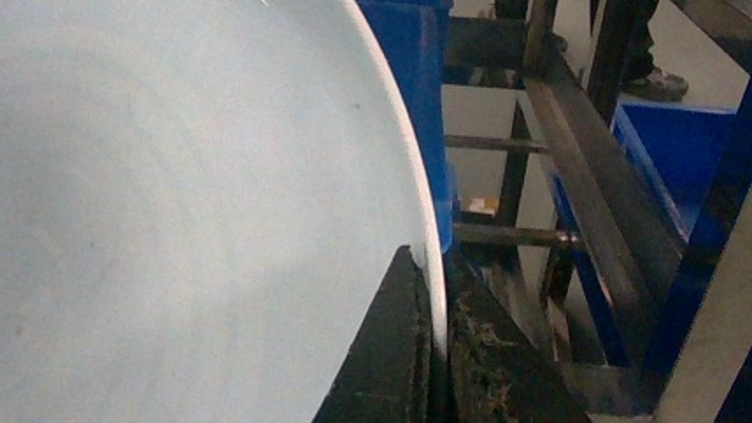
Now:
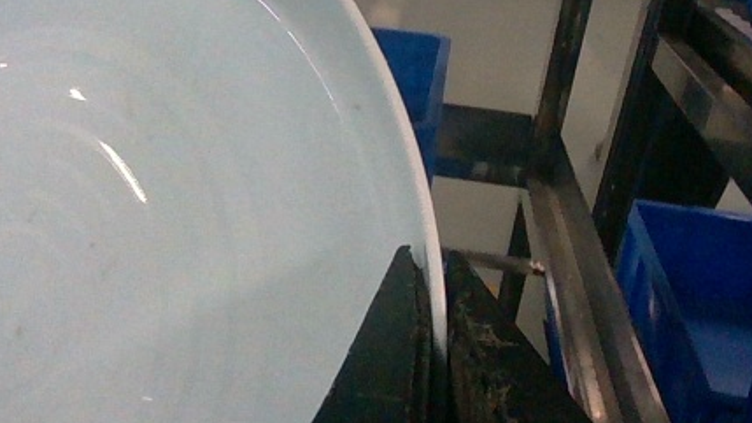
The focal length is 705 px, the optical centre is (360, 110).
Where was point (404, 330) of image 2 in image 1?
on the gripper
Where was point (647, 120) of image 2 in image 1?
[629, 15]
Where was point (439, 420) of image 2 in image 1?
on the gripper
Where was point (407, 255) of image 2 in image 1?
on the gripper
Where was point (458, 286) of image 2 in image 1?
on the gripper
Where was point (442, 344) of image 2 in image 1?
on the gripper
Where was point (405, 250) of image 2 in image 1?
on the gripper
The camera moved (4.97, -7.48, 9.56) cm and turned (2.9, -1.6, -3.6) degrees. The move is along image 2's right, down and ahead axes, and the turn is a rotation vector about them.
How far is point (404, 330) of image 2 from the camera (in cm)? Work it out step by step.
Same point in image 1: it moves with the camera, so can't triangulate
Depth by eye ≈ 7.9 cm
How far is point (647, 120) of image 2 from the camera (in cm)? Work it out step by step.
Same point in image 1: (629, 15)
Lens distortion: small
Corrected for the turn = (629, 15) rotated by (-2.9, 1.6, 3.6) degrees = (655, 68)
Parallax in y = 68 - 120 = -52 px
Pixels from centre = 68 - 110 = -42 px
Depth = (focal length × move down - pixels from centre × move ahead) / parallax = (705 × (-7.48) - (-42) × 9.56) / (-52) = (-5273.4 - (-401.52)) / (-52) = -4871.88 / (-52) = 93.7 cm
